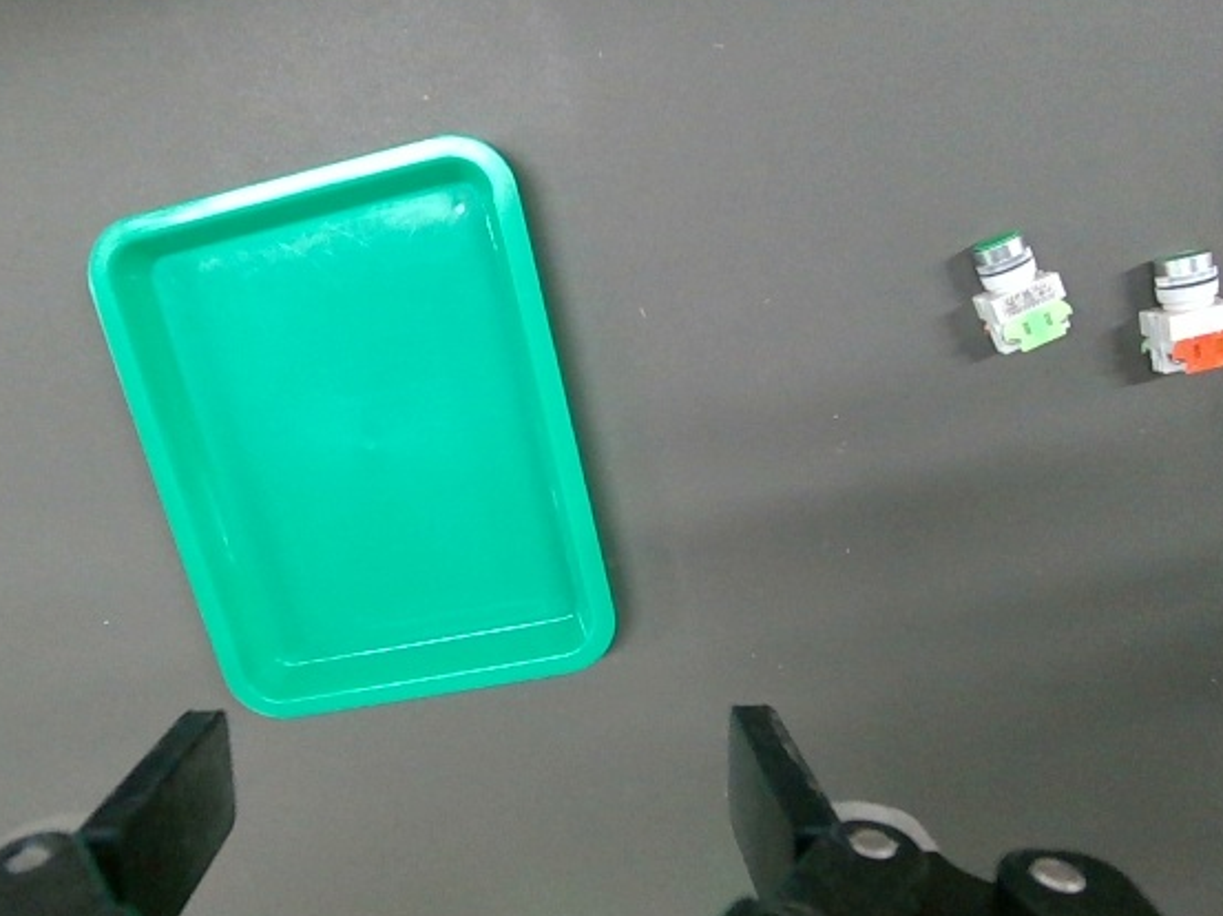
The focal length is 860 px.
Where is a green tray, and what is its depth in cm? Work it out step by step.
Position in the image: (332, 348)
Endpoints: (289, 177), (418, 694)
Apparent size = √((418 - 289)² + (694 - 177)²) = 533 px
True size ≈ 33.2 cm
Depth = focal length × true size / apparent size = 860 × 33.2 / 533 = 53.6 cm
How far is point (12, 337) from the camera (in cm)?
55.5
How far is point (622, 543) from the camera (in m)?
0.550
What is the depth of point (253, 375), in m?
0.543
